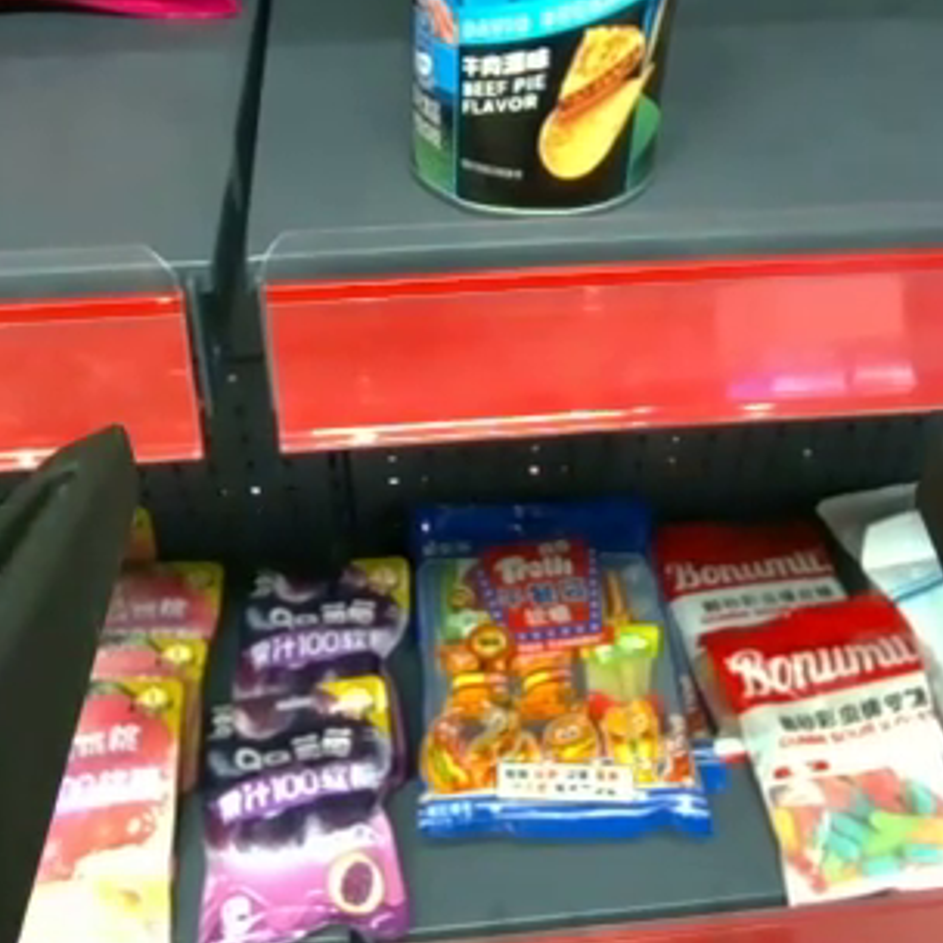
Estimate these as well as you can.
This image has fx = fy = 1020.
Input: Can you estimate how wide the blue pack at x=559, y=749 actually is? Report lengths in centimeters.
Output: 15.3
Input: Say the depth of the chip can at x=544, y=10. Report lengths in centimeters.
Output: 22.0
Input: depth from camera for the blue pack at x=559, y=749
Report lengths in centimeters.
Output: 57.6
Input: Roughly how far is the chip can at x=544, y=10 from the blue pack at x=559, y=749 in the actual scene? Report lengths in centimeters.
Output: 43.2
